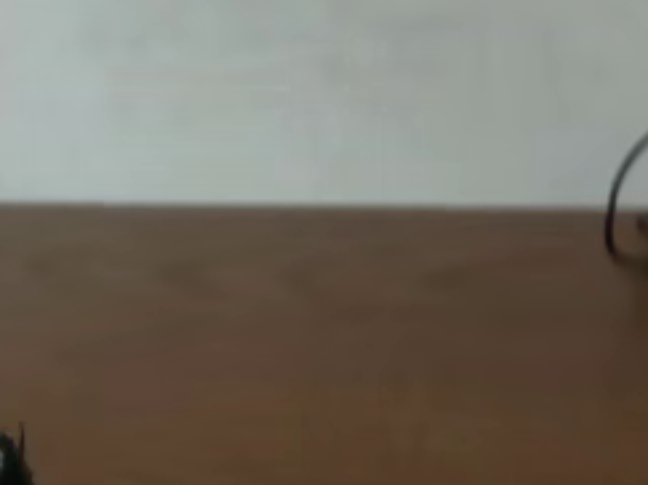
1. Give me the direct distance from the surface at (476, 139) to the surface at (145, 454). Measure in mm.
316mm
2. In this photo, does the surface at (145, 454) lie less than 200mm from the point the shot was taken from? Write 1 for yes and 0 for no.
0
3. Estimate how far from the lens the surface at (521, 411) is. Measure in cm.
43.7cm
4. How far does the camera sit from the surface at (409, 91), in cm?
62.6cm
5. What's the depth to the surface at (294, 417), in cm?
46.4cm
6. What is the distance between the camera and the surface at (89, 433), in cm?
48.3cm
